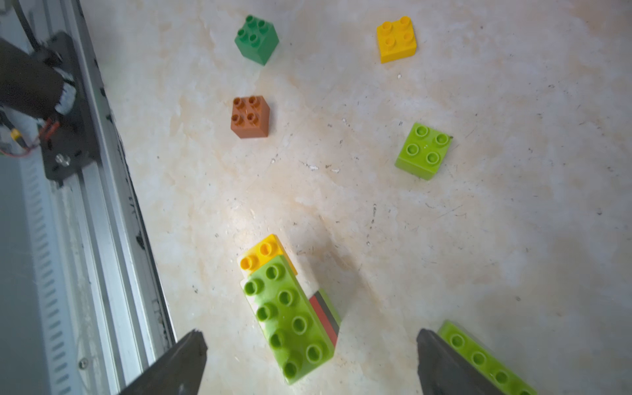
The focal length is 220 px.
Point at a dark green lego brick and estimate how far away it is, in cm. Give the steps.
Position in the image: (257, 39)
Opposite edges: (238, 30), (274, 48)
Apparent size = sqrt((274 - 238)^2 + (48 - 30)^2) = 40 px
Real size ≈ 4.1 cm
Distance = focal length * real size / apparent size = 220 * 4.1 / 40 = 22.5 cm
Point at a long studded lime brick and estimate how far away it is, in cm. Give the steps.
Position in the image: (295, 333)
Opposite edges: (263, 331), (310, 305)
Apparent size = sqrt((310 - 263)^2 + (331 - 305)^2) = 54 px
Real size ≈ 3.2 cm
Distance = focal length * real size / apparent size = 220 * 3.2 / 54 = 13.0 cm
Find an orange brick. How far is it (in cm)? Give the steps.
Position in the image: (251, 110)
Opposite edges: (231, 117), (269, 117)
Apparent size = 269 - 231 = 38 px
Real size ≈ 3.7 cm
Distance = focal length * real size / apparent size = 220 * 3.7 / 38 = 21.4 cm
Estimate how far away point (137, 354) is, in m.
0.22
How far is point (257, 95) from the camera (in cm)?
24.2
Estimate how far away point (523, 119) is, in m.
0.18
